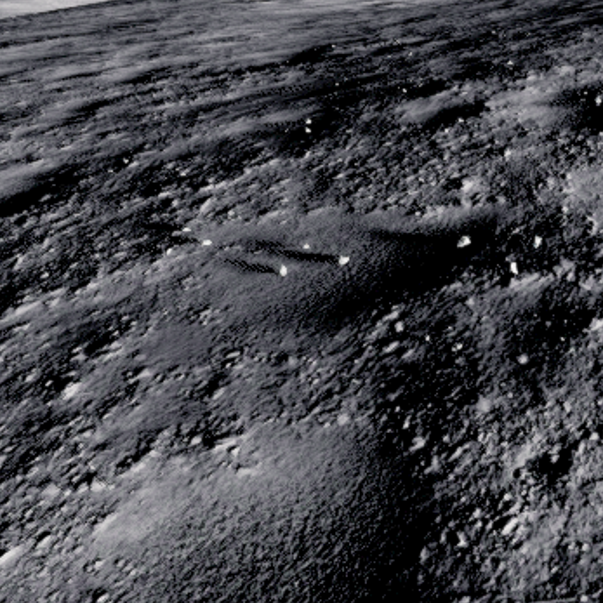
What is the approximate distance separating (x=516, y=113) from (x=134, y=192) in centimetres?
285

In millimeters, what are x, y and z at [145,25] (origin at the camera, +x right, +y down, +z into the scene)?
(-3085, -5511, 13066)

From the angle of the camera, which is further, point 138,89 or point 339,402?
point 138,89

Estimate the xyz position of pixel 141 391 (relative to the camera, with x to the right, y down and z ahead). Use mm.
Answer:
(-596, 360, 2179)

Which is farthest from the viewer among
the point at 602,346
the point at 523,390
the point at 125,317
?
the point at 125,317

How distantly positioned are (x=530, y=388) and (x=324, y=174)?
2.42m

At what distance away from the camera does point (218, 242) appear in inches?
127

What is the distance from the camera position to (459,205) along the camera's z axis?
3.12 meters

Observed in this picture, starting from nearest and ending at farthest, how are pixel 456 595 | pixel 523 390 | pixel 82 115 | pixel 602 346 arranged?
pixel 456 595, pixel 523 390, pixel 602 346, pixel 82 115

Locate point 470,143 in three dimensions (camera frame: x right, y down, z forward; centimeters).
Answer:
(118, -106, 393)

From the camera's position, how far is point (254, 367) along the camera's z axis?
2178 millimetres

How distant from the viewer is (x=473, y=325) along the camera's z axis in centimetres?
216

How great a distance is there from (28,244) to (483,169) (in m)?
2.81

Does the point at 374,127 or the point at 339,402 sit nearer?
the point at 339,402

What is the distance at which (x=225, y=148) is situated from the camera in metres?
4.74

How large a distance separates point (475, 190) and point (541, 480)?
2142 mm

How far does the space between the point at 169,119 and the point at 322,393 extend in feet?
15.5

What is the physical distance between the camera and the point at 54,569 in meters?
1.54

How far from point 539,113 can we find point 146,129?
350 cm

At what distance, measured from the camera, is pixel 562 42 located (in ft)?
21.8

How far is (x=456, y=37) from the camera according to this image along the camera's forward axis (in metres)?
8.58

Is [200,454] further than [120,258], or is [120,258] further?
[120,258]

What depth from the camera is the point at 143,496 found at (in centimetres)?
172
